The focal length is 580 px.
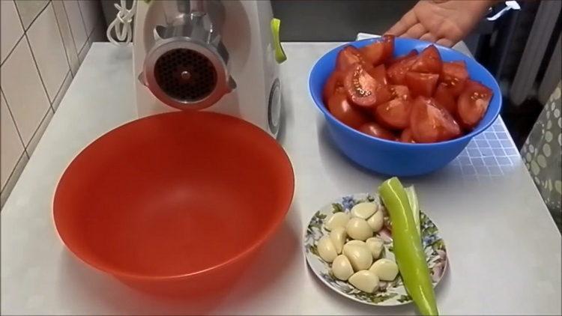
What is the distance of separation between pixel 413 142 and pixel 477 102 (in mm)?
89

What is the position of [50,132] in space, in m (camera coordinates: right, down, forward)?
(-0.29, -0.03, 0.72)

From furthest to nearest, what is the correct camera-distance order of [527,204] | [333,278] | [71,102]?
[71,102], [527,204], [333,278]

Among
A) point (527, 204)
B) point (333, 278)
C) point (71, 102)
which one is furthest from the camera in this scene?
point (71, 102)

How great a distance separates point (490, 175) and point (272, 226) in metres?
0.31

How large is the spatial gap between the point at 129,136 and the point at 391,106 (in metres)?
0.28

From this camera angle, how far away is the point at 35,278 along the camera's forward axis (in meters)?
0.56

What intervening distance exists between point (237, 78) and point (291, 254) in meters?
0.20

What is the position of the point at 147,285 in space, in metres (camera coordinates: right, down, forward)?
(-0.12, 0.11, 0.52)

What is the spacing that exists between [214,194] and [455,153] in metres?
0.27

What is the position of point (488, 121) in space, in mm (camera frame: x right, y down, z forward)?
(225, -39, 634)

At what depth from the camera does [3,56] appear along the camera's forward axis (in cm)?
58

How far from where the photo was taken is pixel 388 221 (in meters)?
0.61

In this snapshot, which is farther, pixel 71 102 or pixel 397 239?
pixel 71 102

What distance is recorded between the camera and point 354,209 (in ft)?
2.00

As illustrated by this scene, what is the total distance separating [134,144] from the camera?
631 millimetres

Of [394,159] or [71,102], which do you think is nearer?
[394,159]

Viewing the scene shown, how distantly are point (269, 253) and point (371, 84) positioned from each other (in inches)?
8.6

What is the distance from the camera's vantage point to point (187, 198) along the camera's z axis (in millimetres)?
667

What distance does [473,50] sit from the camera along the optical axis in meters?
1.11

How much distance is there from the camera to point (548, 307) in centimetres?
55

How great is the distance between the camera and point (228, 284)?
557mm

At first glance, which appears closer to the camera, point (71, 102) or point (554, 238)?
point (554, 238)
